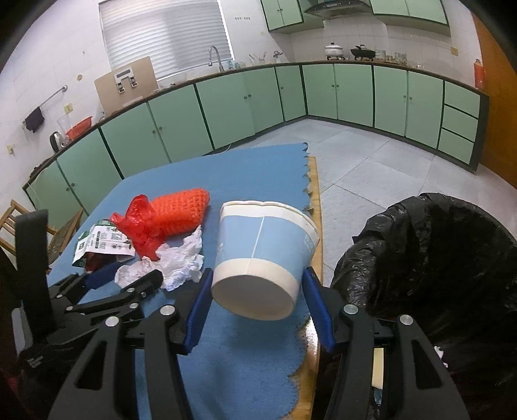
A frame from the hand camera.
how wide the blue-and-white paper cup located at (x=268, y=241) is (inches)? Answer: 2.2
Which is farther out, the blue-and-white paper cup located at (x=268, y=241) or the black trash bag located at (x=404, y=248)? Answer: black trash bag
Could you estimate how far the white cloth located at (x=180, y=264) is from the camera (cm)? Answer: 19.7
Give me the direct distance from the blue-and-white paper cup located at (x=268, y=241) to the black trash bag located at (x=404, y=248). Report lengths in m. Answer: 0.172
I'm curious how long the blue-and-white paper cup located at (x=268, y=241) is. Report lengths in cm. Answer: 8.1
